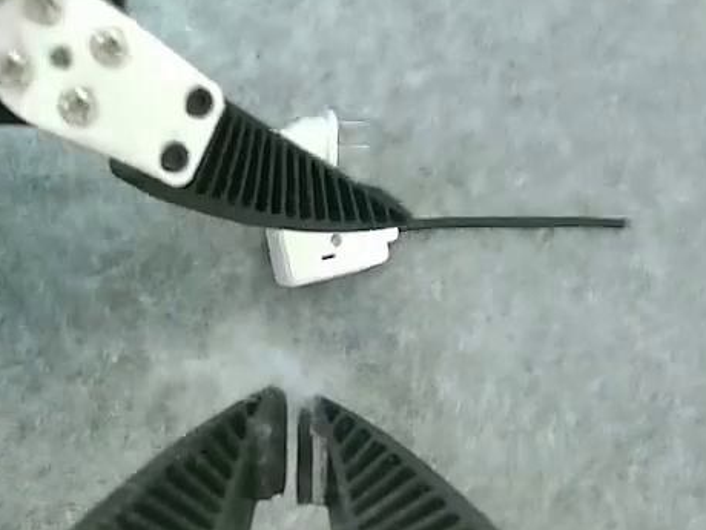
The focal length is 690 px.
Find the distance between point (154, 171) and the camera. Tell me briefly.
Relative to the camera, point (154, 171) sits at a depth of 12.0 centimeters.
Length of the straight line joining point (571, 337) and point (257, 211)? Tell me briefly.
Taking depth into account, point (571, 337) and point (257, 211) are 24.2 centimeters apart.
Which one is deeper in the image, point (257, 211) or point (634, 246)? Tell me briefly.
Between point (634, 246) and point (257, 211), the greater distance from the camera belongs to point (634, 246).
Is point (602, 155) at a shallower depth than point (141, 195)? Return a boolean.
false
How far into the scene is point (83, 361), counting from the camera? Tell me briefly.
From where the picture was taken, point (83, 361) is about 27.8 centimeters away.
Depth to point (571, 337), please. Tell me briefly.
In camera coordinates, point (571, 337) has a depth of 34.4 centimeters.
I'd like to know the distance between point (634, 246) and point (83, 361). Tell me briefly.
As the crow flies, point (634, 246) to point (83, 361) is 27.0 centimeters.
I'm wondering how far point (602, 155) is from point (141, 195). Tell me briefly.
The real-world distance between point (141, 195) and point (602, 155) is approximately 22.5 centimeters.
